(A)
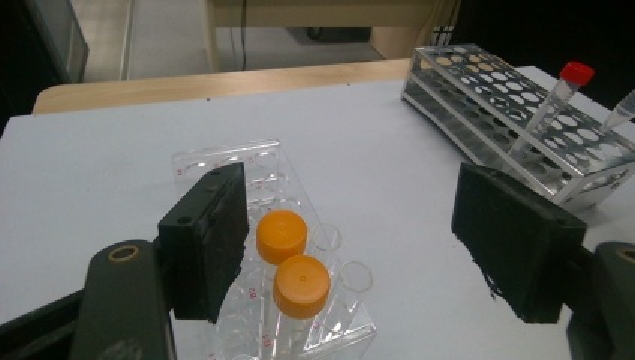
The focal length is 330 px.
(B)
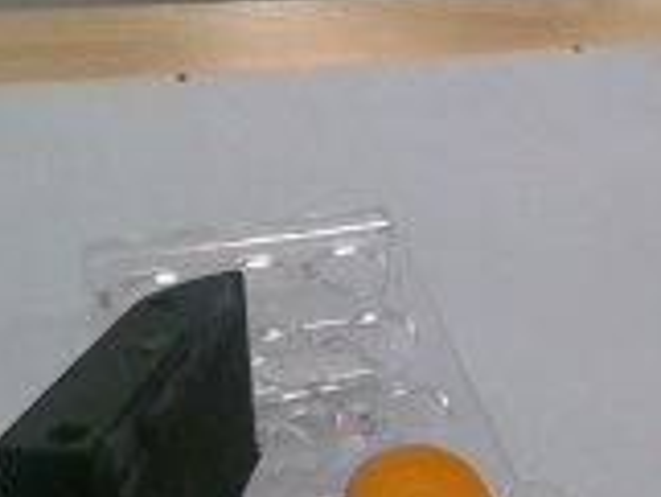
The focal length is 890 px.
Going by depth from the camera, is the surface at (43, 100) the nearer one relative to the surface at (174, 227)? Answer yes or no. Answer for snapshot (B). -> no
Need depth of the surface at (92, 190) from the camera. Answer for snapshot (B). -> Around 35.2 centimeters.
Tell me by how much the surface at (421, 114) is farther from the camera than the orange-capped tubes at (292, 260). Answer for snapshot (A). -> The gap is 31.6 centimeters.
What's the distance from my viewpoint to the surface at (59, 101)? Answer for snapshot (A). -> Close to 40.1 centimeters.
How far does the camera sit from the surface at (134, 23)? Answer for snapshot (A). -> Roughly 219.8 centimeters from the viewpoint.
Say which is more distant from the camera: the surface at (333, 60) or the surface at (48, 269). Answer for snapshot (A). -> the surface at (333, 60)
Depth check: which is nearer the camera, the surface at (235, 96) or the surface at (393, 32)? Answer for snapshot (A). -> Going with the surface at (235, 96).
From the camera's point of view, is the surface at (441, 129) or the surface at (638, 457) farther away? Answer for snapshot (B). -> That's the surface at (441, 129).
